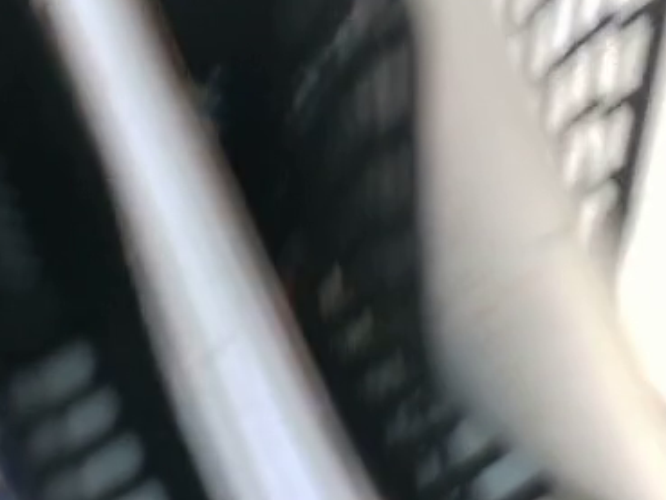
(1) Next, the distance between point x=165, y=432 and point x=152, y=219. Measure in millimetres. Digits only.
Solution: 255
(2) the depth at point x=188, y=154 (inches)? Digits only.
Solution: 9.7
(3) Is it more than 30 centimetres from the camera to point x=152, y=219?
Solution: no
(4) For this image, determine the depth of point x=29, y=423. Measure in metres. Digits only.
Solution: 0.477
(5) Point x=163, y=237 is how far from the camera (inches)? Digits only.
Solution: 9.6
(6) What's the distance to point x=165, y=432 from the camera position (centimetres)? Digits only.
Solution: 48.1
